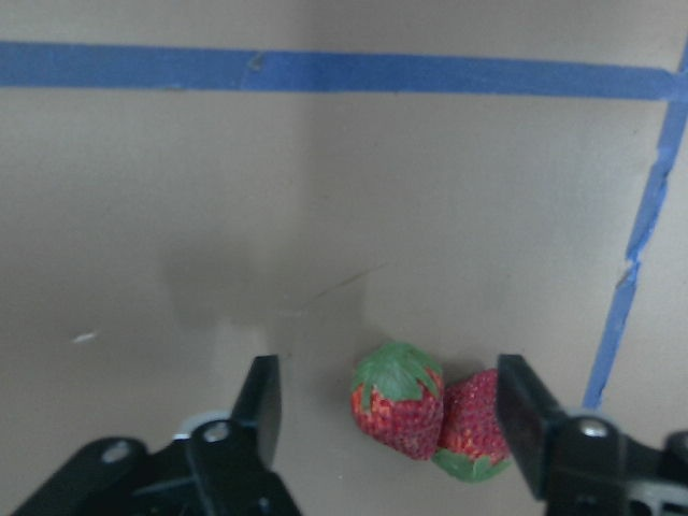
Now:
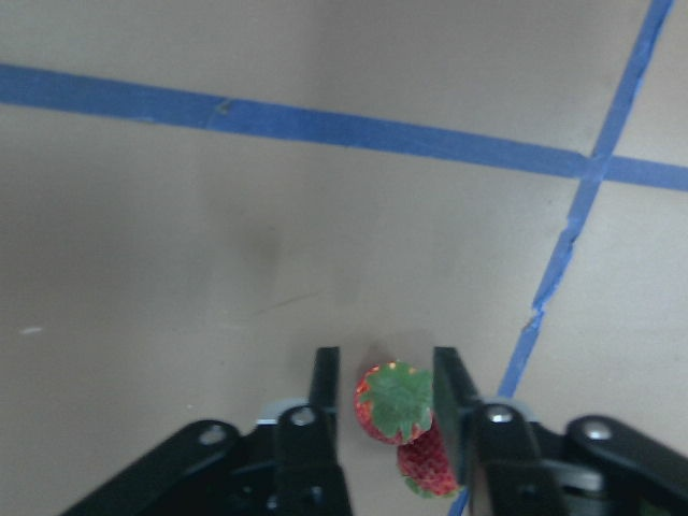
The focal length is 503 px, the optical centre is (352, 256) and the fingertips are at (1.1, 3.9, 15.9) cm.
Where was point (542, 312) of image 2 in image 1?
[638, 262]
